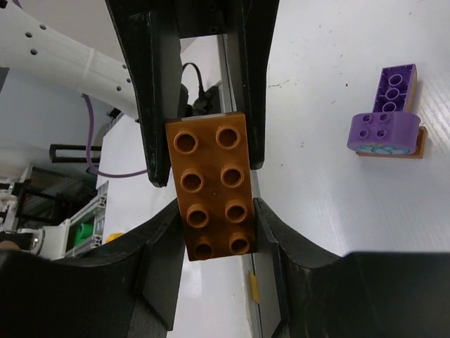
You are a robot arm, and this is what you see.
distance from camera to the purple studded brick @ <377, 133> (mm): 259
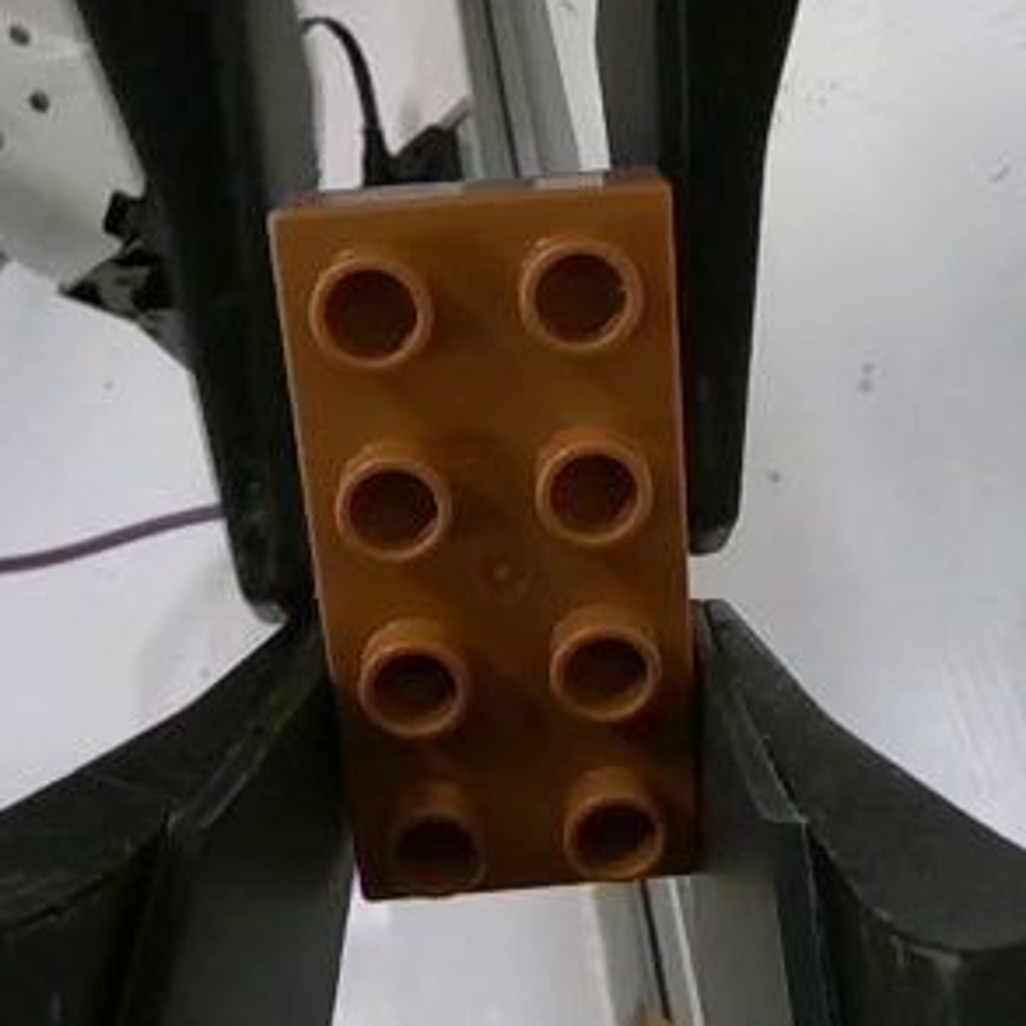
distance from camera to the orange-brown lego @ <484, 372> (mm): 112
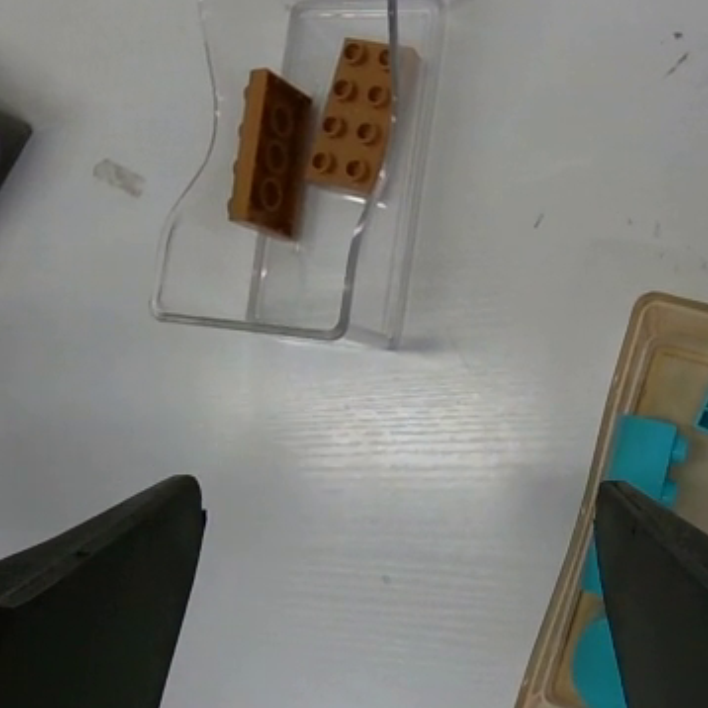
distance from camera to the small pale scrap @ <115, 175> (mm): 372
